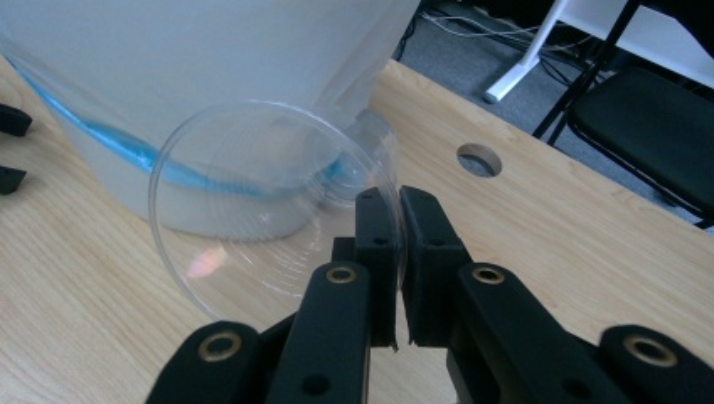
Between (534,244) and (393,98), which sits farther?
(393,98)

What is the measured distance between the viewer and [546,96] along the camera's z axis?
1590 mm

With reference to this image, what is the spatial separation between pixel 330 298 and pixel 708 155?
1000 mm

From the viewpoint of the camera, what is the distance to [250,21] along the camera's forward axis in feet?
0.42

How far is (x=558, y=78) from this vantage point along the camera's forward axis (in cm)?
169.4

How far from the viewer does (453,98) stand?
45.1cm

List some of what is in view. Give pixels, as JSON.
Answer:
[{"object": "clear plastic cup", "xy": [270, 211]}]

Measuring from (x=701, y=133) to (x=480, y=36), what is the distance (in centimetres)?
126.1

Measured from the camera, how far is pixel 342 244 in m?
0.09

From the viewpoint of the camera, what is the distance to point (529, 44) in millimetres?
1805

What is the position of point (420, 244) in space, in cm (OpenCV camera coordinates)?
(1.4, 0.9, 7.8)

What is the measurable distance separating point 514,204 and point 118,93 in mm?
331

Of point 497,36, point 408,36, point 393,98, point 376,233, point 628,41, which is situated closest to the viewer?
point 376,233

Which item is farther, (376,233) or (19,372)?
(19,372)

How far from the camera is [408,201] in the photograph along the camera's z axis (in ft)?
0.34

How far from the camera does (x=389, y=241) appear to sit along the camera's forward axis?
8.1 centimetres

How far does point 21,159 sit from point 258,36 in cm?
30.4

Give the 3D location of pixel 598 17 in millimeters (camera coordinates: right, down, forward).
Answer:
(949, -721, 1423)
